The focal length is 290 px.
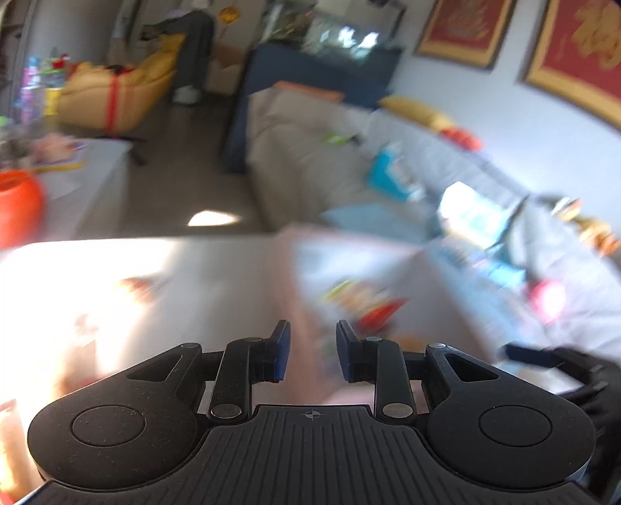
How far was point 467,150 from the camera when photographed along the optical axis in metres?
1.133

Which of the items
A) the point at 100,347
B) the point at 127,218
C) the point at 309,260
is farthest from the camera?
the point at 127,218

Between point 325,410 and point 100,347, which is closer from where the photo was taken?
point 325,410

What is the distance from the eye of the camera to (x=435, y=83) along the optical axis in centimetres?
144.6

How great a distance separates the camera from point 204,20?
3.680ft

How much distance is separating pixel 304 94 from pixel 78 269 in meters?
1.544

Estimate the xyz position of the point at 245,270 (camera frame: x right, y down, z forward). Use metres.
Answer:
(-0.075, 0.016, 0.325)

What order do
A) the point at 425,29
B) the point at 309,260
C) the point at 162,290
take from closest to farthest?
the point at 162,290, the point at 309,260, the point at 425,29

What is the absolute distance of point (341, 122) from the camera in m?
1.564

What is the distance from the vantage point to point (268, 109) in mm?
1419

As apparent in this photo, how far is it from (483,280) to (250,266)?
638mm

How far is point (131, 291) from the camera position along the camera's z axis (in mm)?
240

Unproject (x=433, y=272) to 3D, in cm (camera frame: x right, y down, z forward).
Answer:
(15.9, 2.0, 35.3)

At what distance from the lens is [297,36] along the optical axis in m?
1.553

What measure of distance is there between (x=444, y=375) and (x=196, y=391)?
0.073 m

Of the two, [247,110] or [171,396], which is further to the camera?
[247,110]

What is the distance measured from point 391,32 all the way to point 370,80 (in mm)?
644

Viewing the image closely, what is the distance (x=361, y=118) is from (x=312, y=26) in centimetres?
82.5

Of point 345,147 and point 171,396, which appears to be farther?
point 345,147

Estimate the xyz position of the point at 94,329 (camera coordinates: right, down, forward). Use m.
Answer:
(-0.185, 0.062, 0.192)

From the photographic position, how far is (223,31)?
3554 mm

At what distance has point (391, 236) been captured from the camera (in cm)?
74.8

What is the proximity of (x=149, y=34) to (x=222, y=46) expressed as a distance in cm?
289.2
